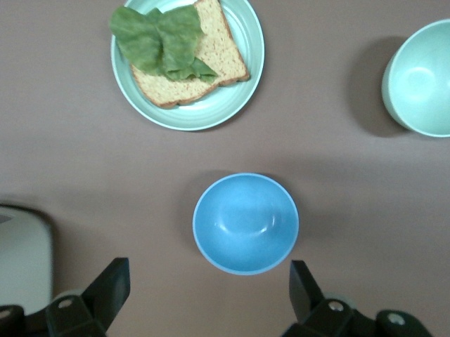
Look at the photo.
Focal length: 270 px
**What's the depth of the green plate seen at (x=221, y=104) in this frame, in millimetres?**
Its depth is about 377mm.

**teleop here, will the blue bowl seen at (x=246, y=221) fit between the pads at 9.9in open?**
yep

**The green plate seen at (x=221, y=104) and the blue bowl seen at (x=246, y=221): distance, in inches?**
Around 6.7in.

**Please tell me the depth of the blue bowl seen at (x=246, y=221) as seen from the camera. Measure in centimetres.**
Close to 39.6cm.

